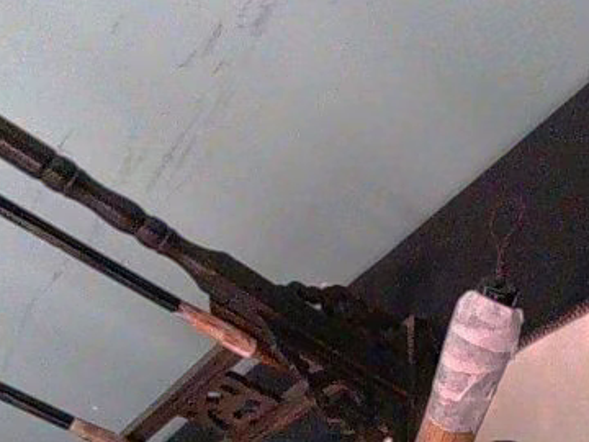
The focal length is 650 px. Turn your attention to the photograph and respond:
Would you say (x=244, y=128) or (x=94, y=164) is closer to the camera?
(x=244, y=128)

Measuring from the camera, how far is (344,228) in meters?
0.460

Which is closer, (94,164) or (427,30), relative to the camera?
(427,30)

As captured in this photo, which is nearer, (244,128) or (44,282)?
(244,128)

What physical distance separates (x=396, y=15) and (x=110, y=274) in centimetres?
21.2

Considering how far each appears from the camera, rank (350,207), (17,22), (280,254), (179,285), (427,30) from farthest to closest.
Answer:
1. (179,285)
2. (280,254)
3. (350,207)
4. (17,22)
5. (427,30)

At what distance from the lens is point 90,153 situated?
1.480ft

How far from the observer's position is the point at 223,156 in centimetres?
43.7

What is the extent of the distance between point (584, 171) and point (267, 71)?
0.192 meters

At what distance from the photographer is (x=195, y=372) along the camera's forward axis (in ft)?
1.053

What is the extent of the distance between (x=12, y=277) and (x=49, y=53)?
0.694 ft

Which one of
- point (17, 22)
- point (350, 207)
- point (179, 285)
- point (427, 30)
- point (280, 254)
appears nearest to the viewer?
point (427, 30)

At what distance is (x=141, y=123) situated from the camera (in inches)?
16.98

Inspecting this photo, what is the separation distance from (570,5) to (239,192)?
238 millimetres

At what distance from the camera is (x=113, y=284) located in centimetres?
53.0

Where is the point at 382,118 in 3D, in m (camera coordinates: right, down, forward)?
(0.055, -0.063, 0.403)

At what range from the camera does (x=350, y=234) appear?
46.3 cm

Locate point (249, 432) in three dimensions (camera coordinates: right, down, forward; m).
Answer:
(-0.024, 0.114, 0.344)

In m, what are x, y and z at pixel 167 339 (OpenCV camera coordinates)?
(-0.108, 0.103, 0.565)

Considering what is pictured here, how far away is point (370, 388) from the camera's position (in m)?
0.288

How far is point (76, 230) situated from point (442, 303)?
28.3 centimetres

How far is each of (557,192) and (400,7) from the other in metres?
0.133

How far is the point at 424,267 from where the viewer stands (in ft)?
1.334
